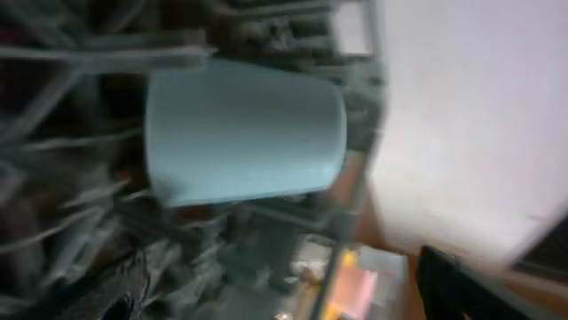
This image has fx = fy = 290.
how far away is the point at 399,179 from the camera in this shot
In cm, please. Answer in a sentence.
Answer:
The distance between the lens and the point at 399,179 is 68.0 cm.
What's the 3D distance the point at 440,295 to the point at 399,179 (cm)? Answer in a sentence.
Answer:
A straight line from the point at 440,295 to the point at 399,179 would be 64.0 cm long.
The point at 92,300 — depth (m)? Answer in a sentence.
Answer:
The point at 92,300 has a depth from the camera of 0.068 m.
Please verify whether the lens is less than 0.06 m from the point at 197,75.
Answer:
No
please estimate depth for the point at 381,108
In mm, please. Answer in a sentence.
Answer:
The distance between the lens and the point at 381,108 is 307 mm.
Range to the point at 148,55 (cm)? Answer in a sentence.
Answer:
The distance between the lens and the point at 148,55 is 10.5 cm.
